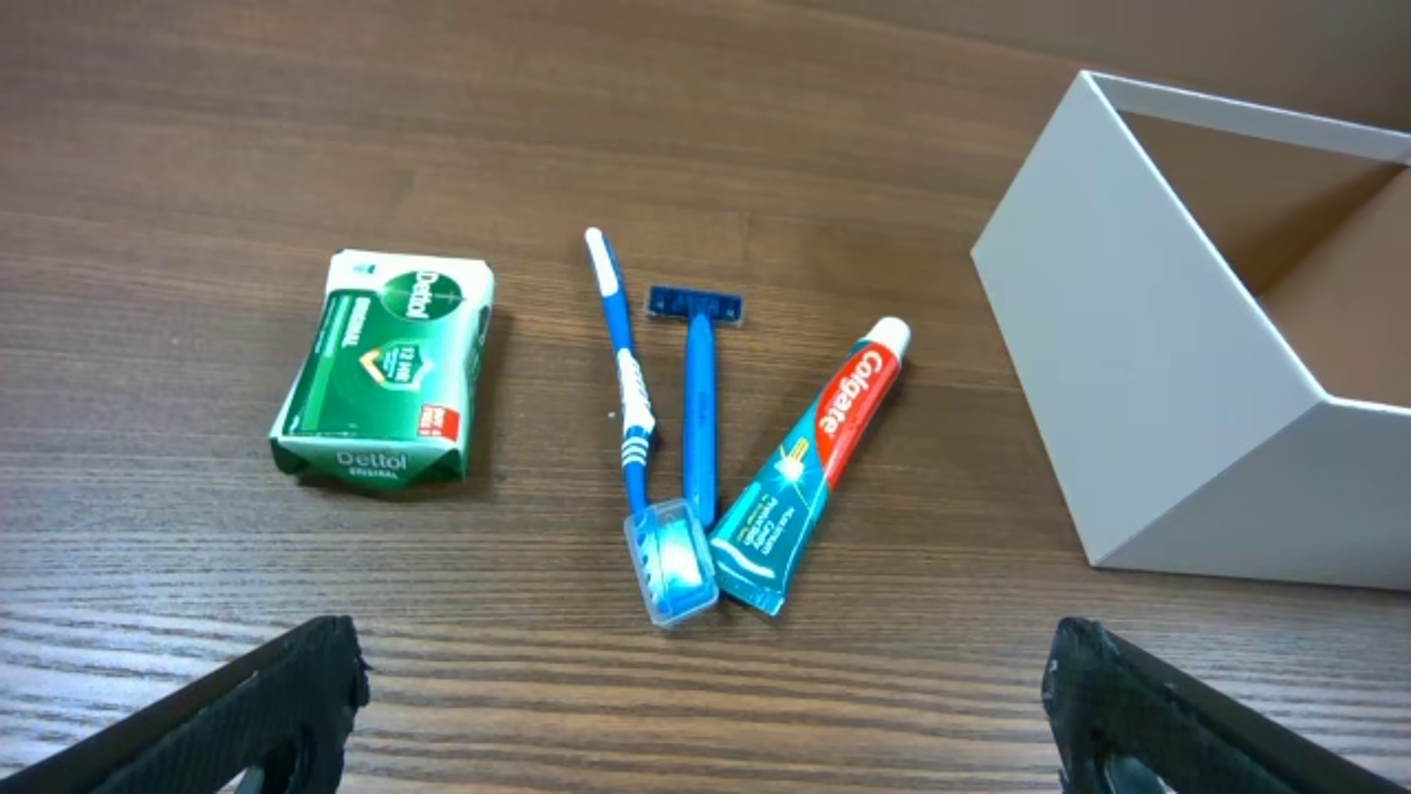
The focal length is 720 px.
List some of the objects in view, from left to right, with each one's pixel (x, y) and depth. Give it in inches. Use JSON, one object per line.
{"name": "green soap box", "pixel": [382, 398], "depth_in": 8.8}
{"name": "blue toothbrush", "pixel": [633, 400], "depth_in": 10.3}
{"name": "blue razor", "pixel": [673, 563], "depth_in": 8.8}
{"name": "blue razor", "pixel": [697, 307], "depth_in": 11.9}
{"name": "red toothpaste tube", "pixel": [757, 545], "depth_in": 9.2}
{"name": "white box", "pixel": [1202, 305], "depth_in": 8.9}

